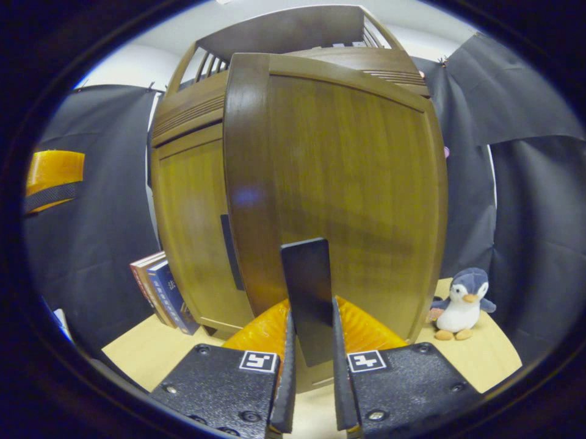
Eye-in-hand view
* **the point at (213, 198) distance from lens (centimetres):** 31.3
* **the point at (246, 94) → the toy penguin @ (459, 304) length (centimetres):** 56.8
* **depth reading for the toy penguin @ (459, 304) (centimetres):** 29.1
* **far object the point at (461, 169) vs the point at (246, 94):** point at (461, 169)
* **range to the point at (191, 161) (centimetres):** 30.9
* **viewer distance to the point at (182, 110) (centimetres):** 29.4
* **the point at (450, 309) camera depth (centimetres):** 31.7
